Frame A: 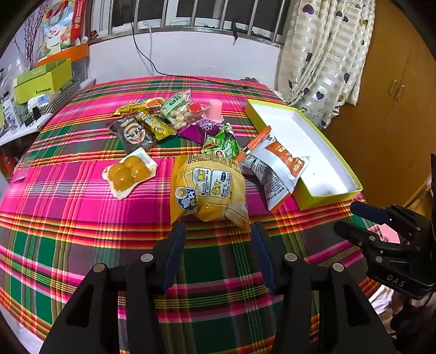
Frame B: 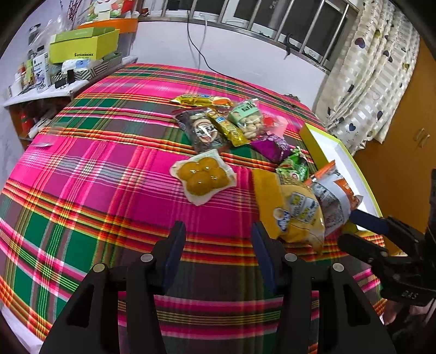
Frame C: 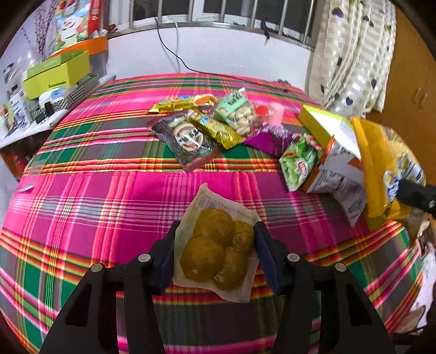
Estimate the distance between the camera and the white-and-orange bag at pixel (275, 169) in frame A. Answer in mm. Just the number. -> 182
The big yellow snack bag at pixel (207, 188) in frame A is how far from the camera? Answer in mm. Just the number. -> 166
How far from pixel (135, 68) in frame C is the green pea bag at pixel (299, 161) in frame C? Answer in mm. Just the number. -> 836
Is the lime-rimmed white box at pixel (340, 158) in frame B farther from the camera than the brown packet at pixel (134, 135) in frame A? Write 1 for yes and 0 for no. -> 1
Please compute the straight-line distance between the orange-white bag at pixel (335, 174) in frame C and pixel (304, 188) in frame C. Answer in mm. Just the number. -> 43
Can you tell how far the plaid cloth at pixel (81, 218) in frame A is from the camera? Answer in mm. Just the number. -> 154
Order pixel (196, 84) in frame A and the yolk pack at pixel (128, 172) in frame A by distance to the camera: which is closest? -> yolk pack at pixel (128, 172) in frame A
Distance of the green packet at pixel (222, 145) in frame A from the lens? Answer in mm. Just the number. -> 227
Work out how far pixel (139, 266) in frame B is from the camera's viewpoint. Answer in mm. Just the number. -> 66
